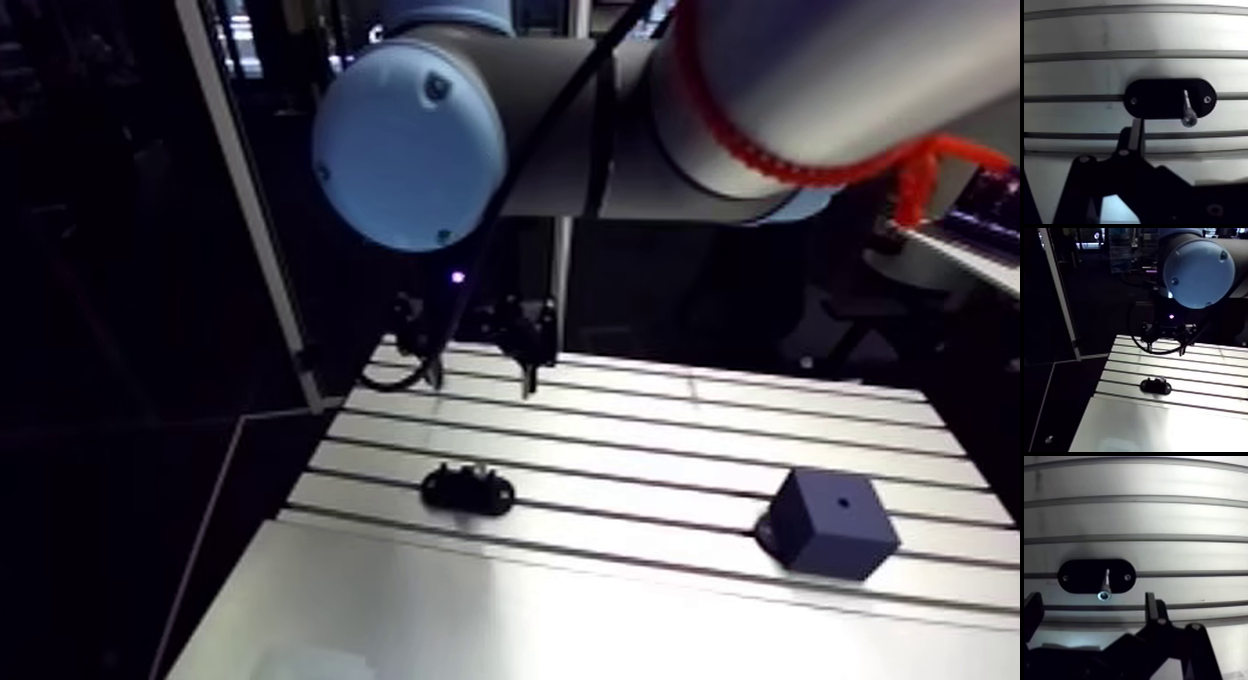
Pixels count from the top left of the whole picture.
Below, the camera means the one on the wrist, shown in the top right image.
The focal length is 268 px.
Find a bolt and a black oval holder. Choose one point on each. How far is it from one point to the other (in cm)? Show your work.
Bolt: pixel (1188, 110), depth ~ 26.2 cm
Black oval holder: pixel (1158, 95), depth ~ 28.8 cm
Offset in the image plane ~ 3.3 cm
Depth offset = 28.8 - 26.2 = 2.6 cm
Total distance = sqrt(offset in the image plane**2 + depth offset**2) = sqrt(3.3**2 + 2.6**2) = 4.2 cm
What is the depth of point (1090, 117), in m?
0.31
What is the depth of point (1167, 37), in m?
0.28
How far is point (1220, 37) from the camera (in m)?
0.28
